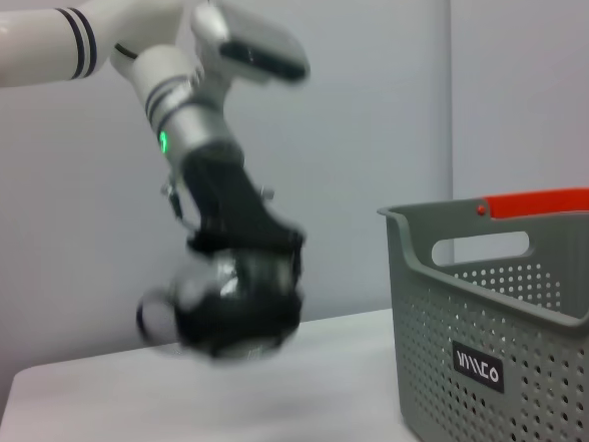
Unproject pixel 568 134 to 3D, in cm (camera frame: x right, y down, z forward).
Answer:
(31.6, -9.9, 70.6)

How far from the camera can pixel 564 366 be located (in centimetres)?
33.5

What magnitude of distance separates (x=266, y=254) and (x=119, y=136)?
1.518 feet

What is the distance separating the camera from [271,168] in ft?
2.93

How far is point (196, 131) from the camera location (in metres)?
0.48

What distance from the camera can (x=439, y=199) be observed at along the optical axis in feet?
3.15

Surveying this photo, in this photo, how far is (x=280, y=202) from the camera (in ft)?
2.97

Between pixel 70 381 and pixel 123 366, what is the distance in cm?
6.3

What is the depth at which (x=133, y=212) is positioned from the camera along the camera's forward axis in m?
0.85

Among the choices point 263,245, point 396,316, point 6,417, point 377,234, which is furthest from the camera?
point 377,234

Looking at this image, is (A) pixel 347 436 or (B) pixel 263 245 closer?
(B) pixel 263 245

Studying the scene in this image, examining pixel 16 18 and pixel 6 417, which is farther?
pixel 6 417

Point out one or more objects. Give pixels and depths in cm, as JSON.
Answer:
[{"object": "cup", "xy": [222, 311], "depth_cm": 41.4}]

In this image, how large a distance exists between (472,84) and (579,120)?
0.21 metres

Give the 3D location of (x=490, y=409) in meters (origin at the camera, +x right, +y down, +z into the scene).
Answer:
(0.129, 0.124, 0.405)

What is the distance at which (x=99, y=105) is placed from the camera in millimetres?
816

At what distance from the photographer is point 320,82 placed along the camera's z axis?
885mm

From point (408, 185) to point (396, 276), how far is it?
0.45 m
